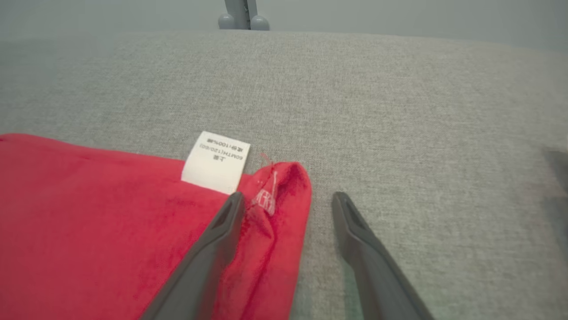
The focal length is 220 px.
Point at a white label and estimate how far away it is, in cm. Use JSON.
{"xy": [216, 162], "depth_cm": 10.6}
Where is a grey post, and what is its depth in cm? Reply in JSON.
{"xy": [241, 15], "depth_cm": 47.6}
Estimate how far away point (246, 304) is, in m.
0.079
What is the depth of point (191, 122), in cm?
13.0
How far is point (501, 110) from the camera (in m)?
0.133
